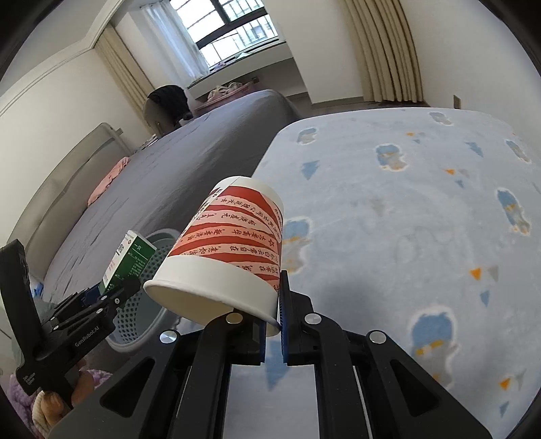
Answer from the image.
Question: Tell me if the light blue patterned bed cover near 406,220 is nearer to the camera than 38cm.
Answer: yes

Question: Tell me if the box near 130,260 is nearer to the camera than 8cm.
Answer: no

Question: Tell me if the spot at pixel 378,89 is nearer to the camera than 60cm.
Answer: no

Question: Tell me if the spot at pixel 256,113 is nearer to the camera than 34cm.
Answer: no

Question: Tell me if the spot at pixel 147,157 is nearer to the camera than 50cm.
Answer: no

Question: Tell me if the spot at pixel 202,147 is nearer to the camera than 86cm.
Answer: yes

